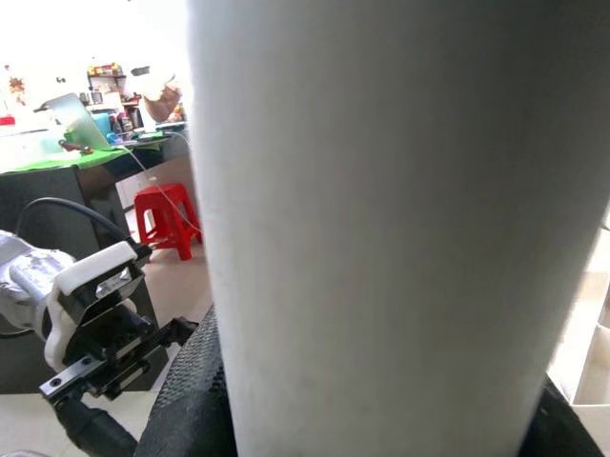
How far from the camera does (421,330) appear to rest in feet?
0.163

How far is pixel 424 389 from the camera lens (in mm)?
54

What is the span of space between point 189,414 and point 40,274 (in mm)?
309

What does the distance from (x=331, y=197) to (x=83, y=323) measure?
25.6 centimetres

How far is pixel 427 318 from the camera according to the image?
0.049 m

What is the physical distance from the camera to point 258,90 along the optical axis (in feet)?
0.141

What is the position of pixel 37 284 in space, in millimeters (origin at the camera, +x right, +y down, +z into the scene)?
(-206, 46, 297)

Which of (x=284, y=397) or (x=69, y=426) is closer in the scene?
(x=284, y=397)

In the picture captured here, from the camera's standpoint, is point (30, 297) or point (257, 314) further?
point (30, 297)

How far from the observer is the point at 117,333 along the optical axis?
0.262 metres

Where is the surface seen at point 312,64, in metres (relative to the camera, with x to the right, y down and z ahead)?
(0.001, -0.017, 0.041)

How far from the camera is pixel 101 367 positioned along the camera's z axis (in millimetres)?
257

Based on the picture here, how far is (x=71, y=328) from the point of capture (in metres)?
0.242

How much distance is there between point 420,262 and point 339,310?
12 mm

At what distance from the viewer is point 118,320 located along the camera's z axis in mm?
266

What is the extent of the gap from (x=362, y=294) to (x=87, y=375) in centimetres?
26.7

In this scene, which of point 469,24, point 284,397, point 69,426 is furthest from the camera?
point 69,426
